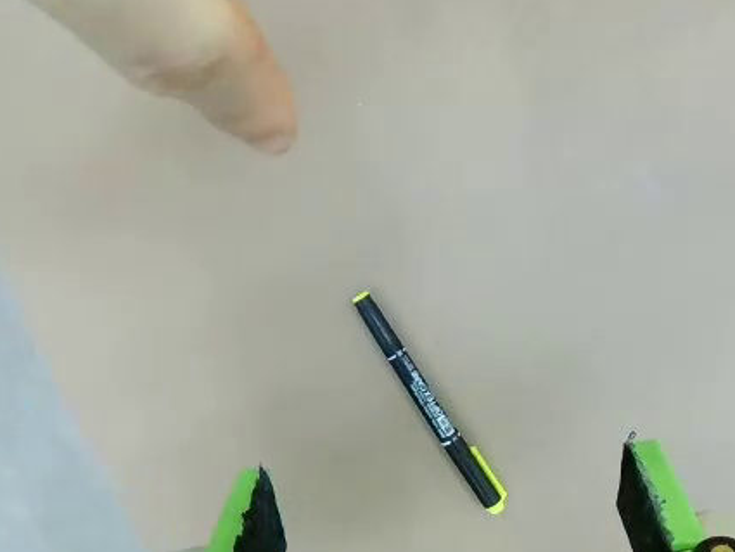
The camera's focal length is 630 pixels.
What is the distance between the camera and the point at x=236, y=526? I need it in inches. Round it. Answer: approximately 5 inches
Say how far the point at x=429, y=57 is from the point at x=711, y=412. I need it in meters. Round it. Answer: approximately 0.24 meters
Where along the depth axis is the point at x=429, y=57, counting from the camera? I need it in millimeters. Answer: approximately 302 millimeters
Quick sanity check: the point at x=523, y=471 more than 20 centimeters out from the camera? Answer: yes
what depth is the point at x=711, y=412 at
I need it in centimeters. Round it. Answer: approximately 30 centimeters
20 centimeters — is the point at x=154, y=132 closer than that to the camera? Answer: no
